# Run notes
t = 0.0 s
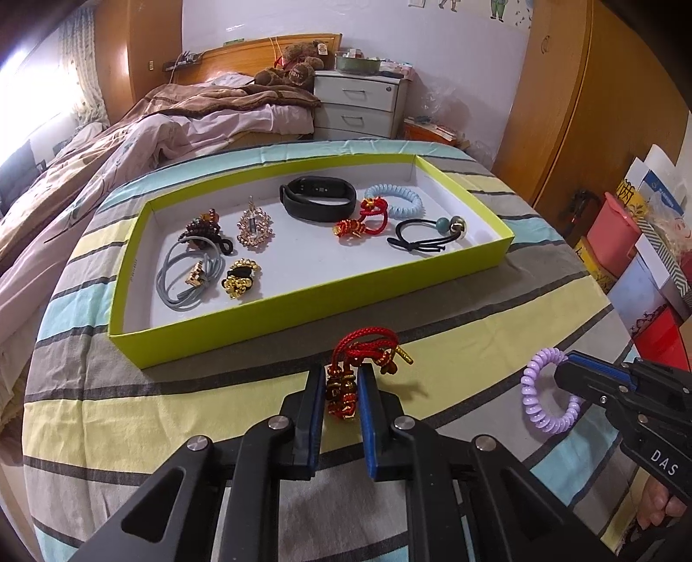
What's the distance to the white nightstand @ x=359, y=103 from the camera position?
approximately 37.4 in

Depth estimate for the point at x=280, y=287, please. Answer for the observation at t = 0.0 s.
approximately 6.4 in

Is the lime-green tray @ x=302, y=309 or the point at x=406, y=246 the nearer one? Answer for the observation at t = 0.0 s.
the lime-green tray @ x=302, y=309

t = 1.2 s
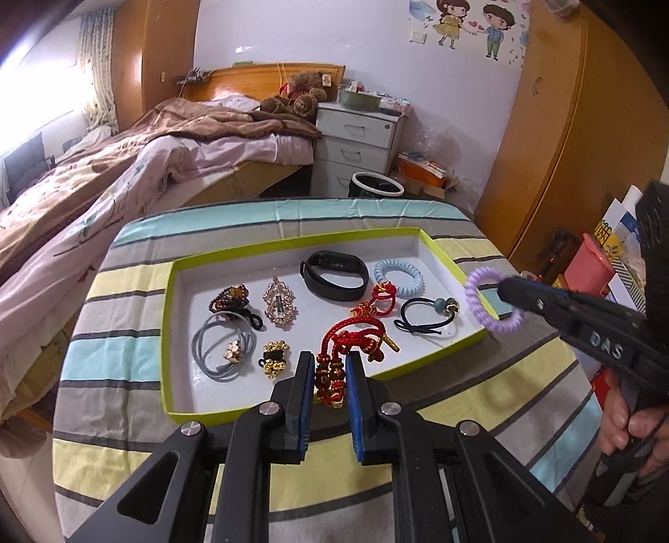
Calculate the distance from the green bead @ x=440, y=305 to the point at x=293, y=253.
approximately 6.1 in

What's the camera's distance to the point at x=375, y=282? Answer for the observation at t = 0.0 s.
approximately 5.6 in

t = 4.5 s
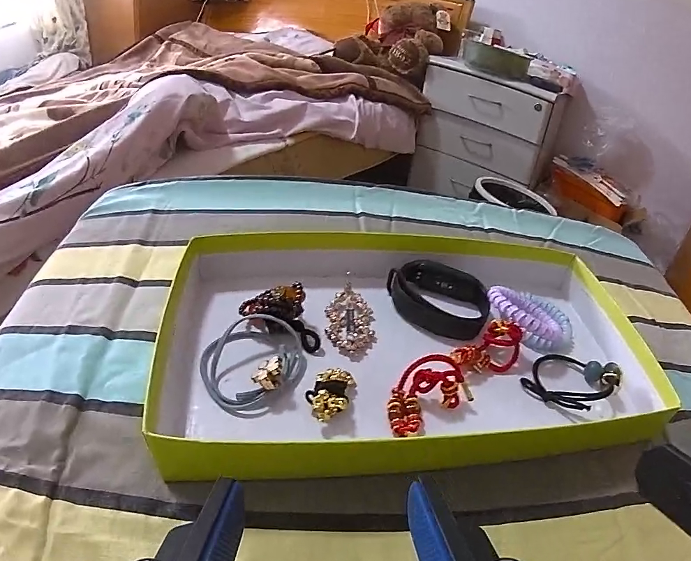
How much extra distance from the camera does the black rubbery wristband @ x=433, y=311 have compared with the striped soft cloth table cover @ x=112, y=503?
approximately 4.0 in

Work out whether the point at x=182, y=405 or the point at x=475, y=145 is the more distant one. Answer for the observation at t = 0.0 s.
the point at x=475, y=145

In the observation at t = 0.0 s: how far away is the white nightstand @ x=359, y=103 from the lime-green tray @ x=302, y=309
approximately 48.0 in

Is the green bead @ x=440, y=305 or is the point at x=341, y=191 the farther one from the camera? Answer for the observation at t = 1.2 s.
the point at x=341, y=191

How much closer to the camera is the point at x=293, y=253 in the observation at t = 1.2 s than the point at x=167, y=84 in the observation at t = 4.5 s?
16.3 in

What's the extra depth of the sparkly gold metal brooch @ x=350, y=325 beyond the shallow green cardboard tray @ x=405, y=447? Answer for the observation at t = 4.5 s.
approximately 3.3 in

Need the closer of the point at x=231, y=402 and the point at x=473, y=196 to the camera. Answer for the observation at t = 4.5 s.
the point at x=231, y=402

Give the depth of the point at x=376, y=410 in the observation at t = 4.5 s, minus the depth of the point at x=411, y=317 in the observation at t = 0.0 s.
1.6 in

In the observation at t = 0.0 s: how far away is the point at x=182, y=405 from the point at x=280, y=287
approximately 3.6 in

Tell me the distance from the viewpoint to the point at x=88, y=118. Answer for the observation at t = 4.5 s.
approximately 30.1 in

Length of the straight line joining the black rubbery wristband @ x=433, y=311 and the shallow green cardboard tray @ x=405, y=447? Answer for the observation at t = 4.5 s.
approximately 4.0 in

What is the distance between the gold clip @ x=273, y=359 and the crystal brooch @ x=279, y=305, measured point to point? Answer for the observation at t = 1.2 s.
approximately 2.1 in

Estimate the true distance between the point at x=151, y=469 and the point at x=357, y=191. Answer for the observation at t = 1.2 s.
approximately 44.2 in

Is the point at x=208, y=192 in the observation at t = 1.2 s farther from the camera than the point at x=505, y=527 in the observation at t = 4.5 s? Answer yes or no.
yes

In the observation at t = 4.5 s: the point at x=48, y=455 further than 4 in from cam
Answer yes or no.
yes

